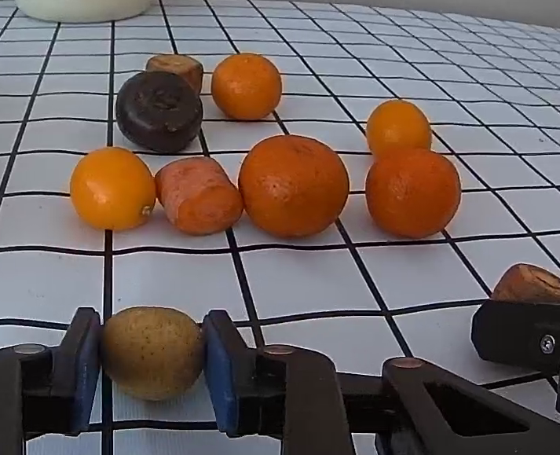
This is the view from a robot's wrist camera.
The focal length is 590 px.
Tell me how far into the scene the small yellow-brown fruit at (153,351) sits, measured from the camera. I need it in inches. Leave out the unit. 5.3
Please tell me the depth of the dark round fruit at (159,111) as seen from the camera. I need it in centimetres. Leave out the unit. 27.0
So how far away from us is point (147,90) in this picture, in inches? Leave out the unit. 10.8
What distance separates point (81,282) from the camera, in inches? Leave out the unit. 7.6
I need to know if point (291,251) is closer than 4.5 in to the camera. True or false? False.
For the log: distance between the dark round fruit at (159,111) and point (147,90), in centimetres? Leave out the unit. 1.4
